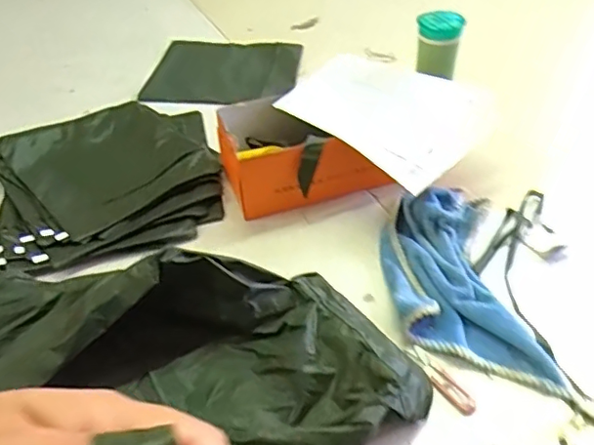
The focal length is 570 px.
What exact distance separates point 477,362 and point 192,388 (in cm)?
33.1

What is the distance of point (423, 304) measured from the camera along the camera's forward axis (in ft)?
2.266

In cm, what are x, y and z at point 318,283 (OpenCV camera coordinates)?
(2.6, 7.6, 70.3)

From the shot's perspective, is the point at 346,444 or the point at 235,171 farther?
the point at 235,171

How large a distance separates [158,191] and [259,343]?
0.341 m

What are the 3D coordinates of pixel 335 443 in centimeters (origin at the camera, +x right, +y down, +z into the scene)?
(3.7, 21.3, 54.7)

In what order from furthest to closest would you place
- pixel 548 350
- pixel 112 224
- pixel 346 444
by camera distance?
pixel 112 224 > pixel 548 350 > pixel 346 444

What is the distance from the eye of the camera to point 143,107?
1145 mm

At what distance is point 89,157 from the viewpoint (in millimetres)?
997

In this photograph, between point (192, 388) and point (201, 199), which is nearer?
point (192, 388)

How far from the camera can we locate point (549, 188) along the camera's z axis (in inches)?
34.90

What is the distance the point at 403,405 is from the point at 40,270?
52.7cm

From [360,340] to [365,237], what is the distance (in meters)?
0.232

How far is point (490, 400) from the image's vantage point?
633mm

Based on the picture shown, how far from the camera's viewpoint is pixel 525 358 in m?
0.659

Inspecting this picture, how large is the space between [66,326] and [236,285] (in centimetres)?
19.2

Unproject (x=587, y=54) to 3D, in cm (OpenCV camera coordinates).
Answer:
(67.6, -39.2, 131.6)

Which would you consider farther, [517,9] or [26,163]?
[517,9]

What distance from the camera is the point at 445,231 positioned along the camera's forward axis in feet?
2.617

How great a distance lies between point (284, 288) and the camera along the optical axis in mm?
691

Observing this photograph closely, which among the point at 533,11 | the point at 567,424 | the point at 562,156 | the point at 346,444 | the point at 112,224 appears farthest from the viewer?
the point at 533,11

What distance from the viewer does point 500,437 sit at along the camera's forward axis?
60.0 cm

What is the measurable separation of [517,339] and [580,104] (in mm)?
661
